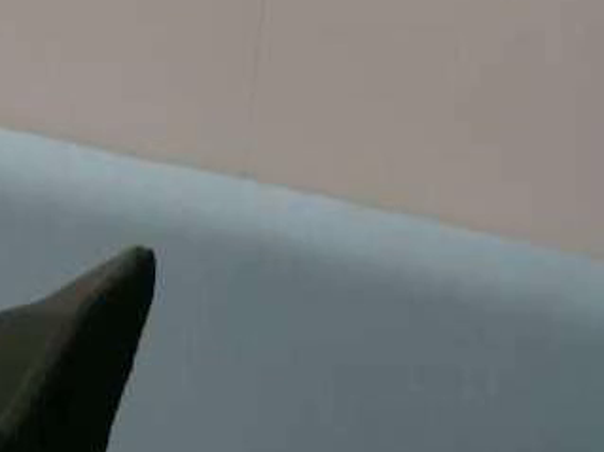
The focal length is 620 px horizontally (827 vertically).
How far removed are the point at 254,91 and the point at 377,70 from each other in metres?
0.15

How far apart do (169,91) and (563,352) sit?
51.8 cm

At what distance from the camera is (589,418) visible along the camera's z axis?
2.321 ft

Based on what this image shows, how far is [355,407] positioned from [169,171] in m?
0.29

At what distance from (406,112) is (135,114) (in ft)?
1.06

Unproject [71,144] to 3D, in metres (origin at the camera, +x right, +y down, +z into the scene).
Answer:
(-0.259, -0.068, 0.715)

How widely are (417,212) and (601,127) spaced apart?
9.76 inches

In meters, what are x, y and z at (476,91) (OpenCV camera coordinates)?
(0.215, -0.123, 0.748)

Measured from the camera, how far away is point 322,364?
693mm

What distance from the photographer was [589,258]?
2.580 ft

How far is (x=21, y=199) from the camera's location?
0.67m

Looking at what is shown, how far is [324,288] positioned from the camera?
26.87 inches

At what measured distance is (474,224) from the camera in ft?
2.55

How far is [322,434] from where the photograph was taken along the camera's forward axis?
705mm

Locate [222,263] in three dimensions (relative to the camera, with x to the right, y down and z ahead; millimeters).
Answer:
(-85, 32, 674)

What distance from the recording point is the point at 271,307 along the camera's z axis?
0.68m

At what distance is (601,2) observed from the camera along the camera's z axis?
73.3 cm

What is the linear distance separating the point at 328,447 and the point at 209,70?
360 mm
